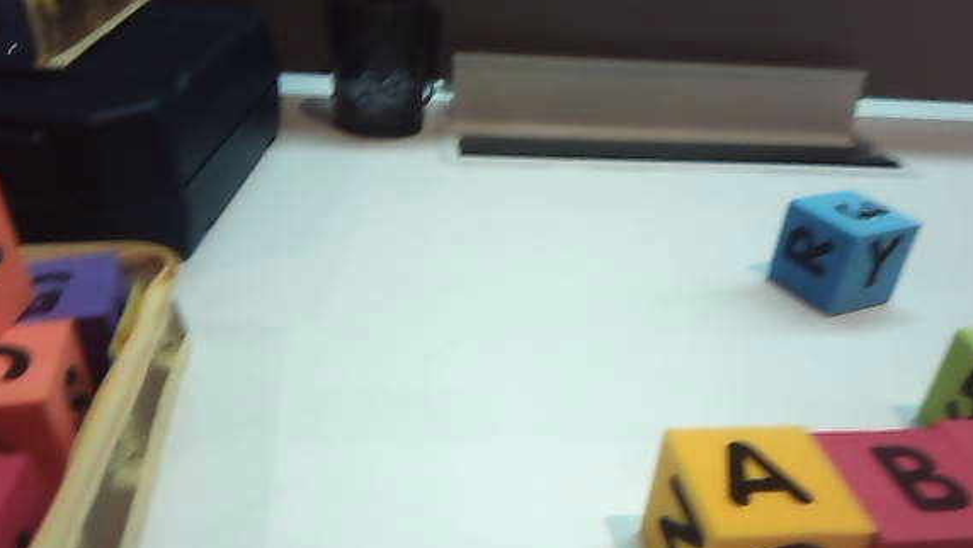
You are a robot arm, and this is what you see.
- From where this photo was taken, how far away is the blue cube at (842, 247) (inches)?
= 16.4
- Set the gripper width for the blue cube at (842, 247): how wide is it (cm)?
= 6.9
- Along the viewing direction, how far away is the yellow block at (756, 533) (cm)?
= 22.6
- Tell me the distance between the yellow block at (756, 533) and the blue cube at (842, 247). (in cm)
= 24.9
